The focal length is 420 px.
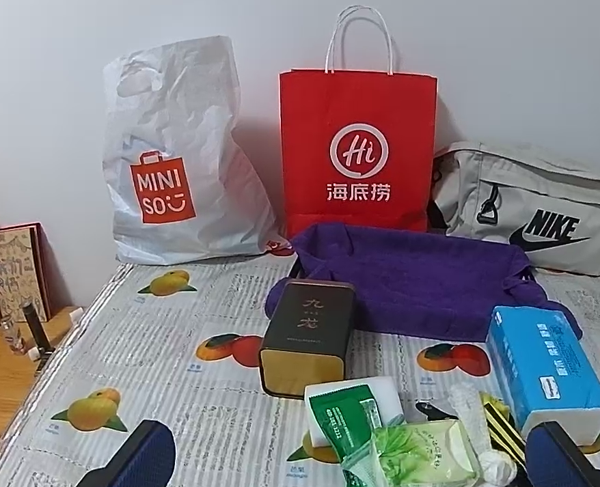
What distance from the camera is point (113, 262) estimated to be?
0.835m

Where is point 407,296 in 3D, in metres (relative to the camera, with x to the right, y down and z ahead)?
(0.140, 0.068, 0.533)

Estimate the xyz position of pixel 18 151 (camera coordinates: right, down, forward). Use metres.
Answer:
(-0.602, -0.217, 0.735)

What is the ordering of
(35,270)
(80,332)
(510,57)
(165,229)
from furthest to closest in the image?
(35,270)
(510,57)
(165,229)
(80,332)

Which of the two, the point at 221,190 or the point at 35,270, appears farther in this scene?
the point at 35,270

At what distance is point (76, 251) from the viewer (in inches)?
32.61

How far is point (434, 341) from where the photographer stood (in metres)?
0.459

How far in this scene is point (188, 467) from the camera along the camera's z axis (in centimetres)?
31.4

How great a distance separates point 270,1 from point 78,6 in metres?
0.369

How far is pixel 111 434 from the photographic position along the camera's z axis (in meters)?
0.344

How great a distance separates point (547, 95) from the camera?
661 mm

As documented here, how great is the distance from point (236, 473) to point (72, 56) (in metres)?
0.762

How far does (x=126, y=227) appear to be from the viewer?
0.607 metres

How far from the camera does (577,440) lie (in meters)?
0.295

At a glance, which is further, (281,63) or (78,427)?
(281,63)

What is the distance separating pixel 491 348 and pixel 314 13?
582 millimetres

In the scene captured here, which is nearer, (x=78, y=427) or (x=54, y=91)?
(x=78, y=427)

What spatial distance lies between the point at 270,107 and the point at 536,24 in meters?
0.511

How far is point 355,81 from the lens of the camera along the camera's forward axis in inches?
22.46

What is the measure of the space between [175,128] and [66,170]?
385 millimetres

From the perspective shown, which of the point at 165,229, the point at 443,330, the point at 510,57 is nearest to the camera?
the point at 443,330

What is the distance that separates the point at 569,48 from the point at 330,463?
31.53 inches

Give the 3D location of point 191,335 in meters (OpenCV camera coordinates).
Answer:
(-0.132, 0.107, 0.483)
